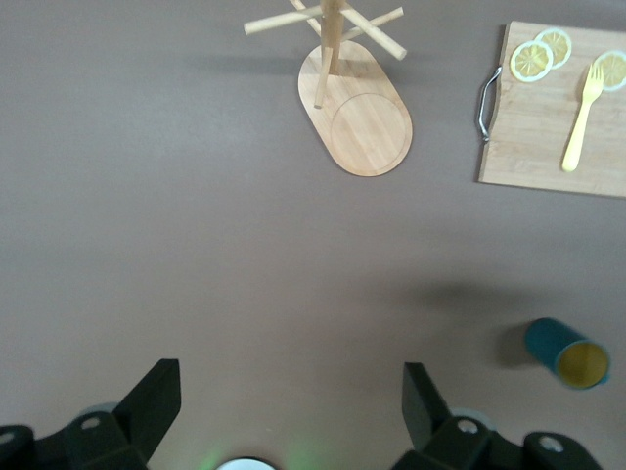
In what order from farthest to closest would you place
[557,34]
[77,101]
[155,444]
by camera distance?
[77,101], [557,34], [155,444]

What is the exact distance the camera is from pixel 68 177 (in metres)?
0.622

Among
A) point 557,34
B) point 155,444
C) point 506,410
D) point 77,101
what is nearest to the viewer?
point 155,444

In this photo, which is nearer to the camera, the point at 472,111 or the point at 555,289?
the point at 472,111

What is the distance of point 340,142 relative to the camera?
600 mm

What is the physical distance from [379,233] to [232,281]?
26.2 centimetres

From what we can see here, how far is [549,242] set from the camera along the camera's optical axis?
2.069 feet

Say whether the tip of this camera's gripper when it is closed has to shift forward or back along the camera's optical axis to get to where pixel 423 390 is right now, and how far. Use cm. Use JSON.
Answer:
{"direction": "back", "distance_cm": 3.8}

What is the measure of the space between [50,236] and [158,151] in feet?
0.796

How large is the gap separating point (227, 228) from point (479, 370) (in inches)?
20.06

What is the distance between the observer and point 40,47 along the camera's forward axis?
1.926 ft

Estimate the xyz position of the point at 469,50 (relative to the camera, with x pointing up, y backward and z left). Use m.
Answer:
(0.291, -0.580, -0.236)

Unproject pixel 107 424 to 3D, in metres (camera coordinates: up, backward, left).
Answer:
(-0.051, -0.104, 0.058)

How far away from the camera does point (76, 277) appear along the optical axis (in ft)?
2.143

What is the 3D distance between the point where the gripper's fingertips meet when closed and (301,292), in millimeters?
489

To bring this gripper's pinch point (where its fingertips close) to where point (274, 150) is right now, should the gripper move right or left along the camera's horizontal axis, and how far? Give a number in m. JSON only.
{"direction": "left", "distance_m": 0.057}

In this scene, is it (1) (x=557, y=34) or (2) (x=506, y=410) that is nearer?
(1) (x=557, y=34)

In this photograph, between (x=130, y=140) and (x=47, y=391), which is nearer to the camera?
(x=130, y=140)

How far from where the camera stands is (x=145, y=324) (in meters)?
0.667

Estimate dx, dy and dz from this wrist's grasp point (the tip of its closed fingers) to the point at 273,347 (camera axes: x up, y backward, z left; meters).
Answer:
(-0.129, -0.506, 0.065)

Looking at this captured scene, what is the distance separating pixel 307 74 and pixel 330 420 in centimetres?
59.9

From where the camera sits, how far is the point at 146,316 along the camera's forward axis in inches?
26.15

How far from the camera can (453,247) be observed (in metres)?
0.635

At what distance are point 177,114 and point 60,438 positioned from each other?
579 mm

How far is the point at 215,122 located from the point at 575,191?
58.7cm

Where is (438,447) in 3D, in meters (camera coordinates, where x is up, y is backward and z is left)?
(-0.052, -0.094, -0.031)

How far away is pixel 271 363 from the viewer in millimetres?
676
